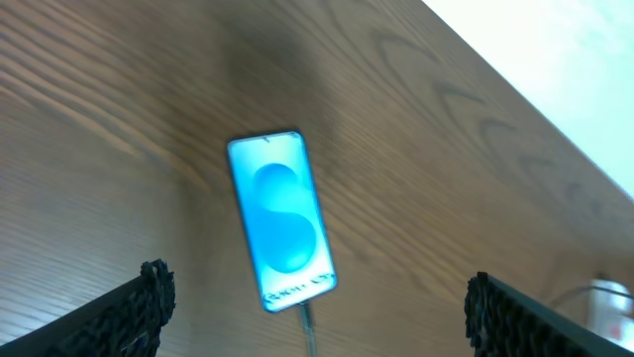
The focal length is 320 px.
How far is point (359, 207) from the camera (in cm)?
34.7
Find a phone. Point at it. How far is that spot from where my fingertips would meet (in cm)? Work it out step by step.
Where the fingertips would meet: at (316, 293), depth ≈ 9.5 cm
Phone: at (293, 267), depth ≈ 29.5 cm
Ahead = object depth - fingertip depth = 29.5 - 9.5 = 20.0 cm
Right of the fingertips ≈ -2.3 cm
Down from the fingertips ≈ 4.7 cm
Straight-line distance = √(ahead² + right² + down²) = √(20.0² + (-2.3)² + 4.7²) = 20.7 cm
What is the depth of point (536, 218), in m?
0.500
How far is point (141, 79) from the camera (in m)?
0.262
